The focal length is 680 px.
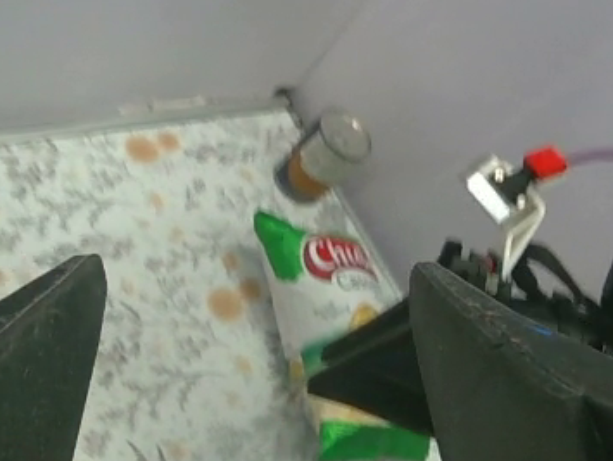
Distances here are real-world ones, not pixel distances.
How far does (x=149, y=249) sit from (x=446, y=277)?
1.971ft

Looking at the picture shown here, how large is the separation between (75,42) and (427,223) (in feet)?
1.601

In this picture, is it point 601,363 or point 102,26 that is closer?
point 601,363

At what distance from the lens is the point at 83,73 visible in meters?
0.690

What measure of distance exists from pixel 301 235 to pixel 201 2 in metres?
0.267

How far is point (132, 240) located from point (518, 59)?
18.41 inches

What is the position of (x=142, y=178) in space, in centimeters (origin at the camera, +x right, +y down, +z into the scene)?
(-18.3, -5.8, 74.4)

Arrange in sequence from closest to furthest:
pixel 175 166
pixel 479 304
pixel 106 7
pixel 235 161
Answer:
pixel 479 304
pixel 106 7
pixel 175 166
pixel 235 161

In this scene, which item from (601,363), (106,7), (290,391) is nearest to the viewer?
(601,363)

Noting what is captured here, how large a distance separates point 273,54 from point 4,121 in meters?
0.353

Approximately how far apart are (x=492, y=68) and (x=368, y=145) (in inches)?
6.58

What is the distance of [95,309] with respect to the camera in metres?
0.146

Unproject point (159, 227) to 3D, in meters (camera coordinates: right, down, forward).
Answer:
(-0.159, -0.004, 0.724)

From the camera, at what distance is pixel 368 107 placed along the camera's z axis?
35.94 inches

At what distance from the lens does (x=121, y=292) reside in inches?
25.91

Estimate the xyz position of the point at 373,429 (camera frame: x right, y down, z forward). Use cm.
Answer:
(6.2, 18.4, 64.7)

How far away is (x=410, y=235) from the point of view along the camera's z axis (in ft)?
2.994

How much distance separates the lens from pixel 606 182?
0.727 metres

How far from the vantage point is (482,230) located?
83.7 centimetres

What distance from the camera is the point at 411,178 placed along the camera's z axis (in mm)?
891

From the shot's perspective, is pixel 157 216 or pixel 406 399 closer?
pixel 406 399

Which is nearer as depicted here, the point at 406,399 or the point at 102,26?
the point at 406,399

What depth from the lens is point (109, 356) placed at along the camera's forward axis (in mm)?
618
